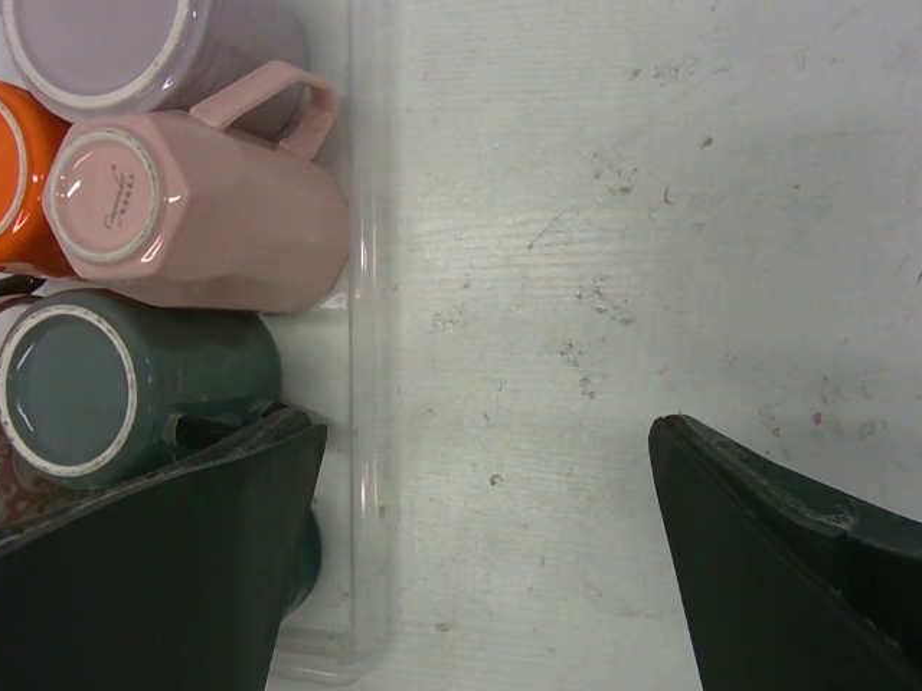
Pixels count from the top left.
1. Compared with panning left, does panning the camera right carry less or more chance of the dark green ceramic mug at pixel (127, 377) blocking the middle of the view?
less
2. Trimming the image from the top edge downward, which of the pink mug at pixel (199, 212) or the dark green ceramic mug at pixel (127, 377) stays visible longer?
the dark green ceramic mug
